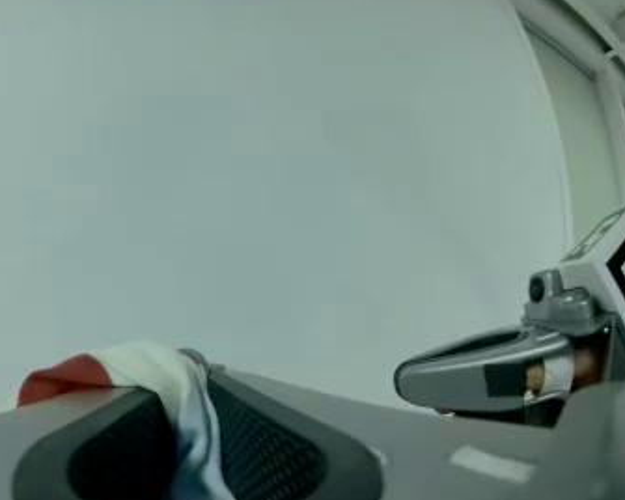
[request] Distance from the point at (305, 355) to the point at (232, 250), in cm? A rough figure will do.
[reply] 30 cm
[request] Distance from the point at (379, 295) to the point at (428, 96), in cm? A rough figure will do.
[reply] 61 cm
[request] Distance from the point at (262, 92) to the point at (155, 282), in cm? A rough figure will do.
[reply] 54 cm
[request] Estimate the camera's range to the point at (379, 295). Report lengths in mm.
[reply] 740 mm
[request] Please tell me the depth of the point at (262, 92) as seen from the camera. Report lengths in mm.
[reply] 650 mm
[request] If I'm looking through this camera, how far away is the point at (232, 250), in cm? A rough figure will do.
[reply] 61 cm
